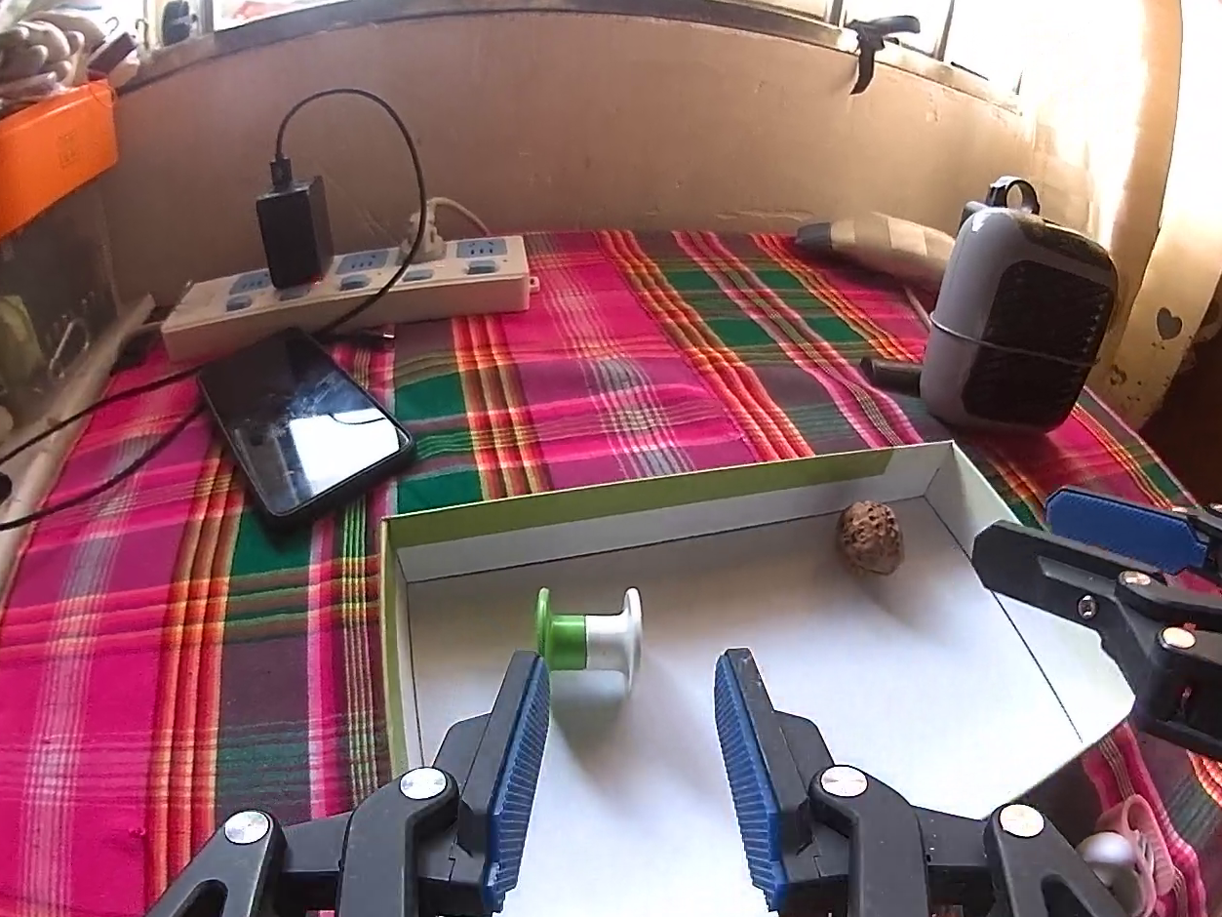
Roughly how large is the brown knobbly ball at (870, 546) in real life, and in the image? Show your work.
True size: about 2.8 cm
Edges: (870, 501), (870, 573)
Size in pixels = 573 - 501 = 72 px
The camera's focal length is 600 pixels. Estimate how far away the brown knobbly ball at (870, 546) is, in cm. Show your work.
Depth = focal length * true size / size in pixels = 600 * 2.8 / 72 = 23.3 cm
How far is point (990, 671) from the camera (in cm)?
20.3
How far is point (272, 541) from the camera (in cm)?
21.8
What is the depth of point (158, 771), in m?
0.145
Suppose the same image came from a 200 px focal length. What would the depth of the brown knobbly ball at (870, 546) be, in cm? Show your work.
Depth = focal length * true size / size in pixels = 200 * 2.8 / 72 = 7.8 cm
